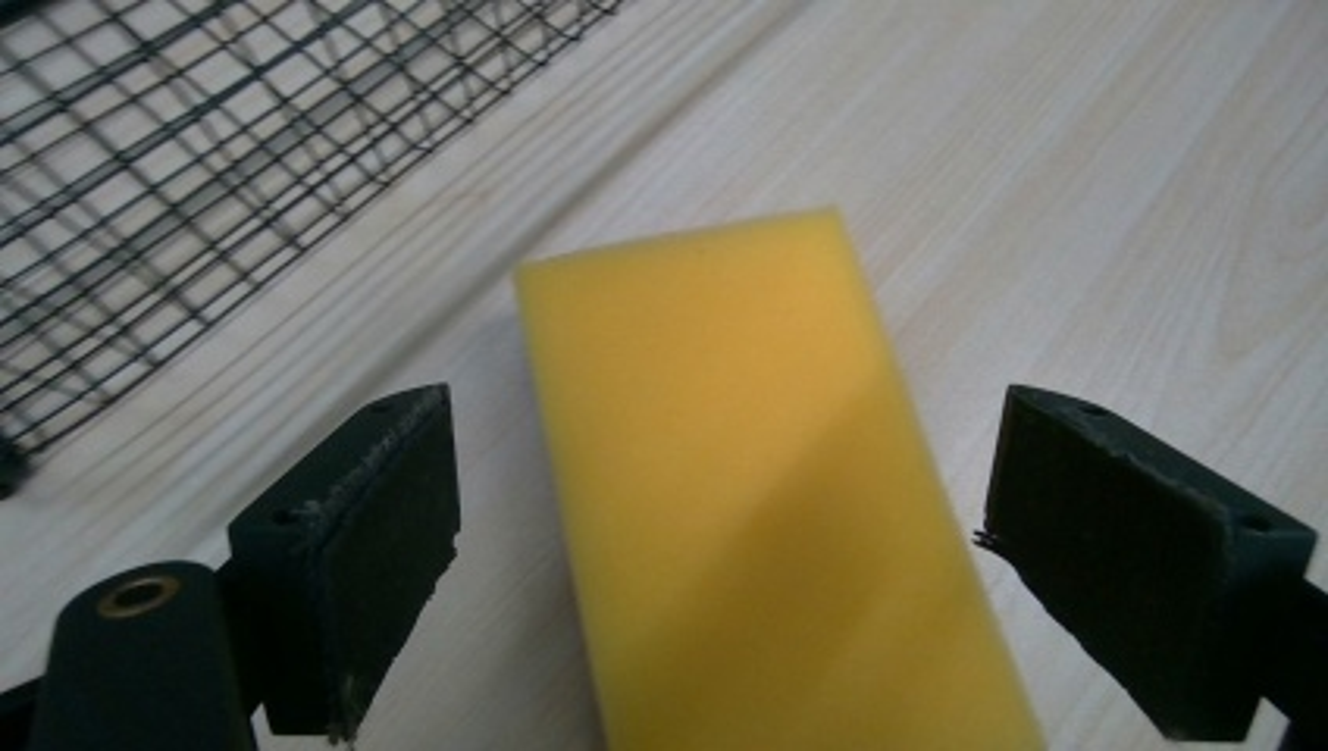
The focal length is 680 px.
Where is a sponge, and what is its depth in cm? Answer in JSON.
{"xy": [765, 483], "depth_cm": 12.3}
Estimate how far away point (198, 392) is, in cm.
14.9
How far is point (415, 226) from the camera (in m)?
0.166
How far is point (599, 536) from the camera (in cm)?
11.9
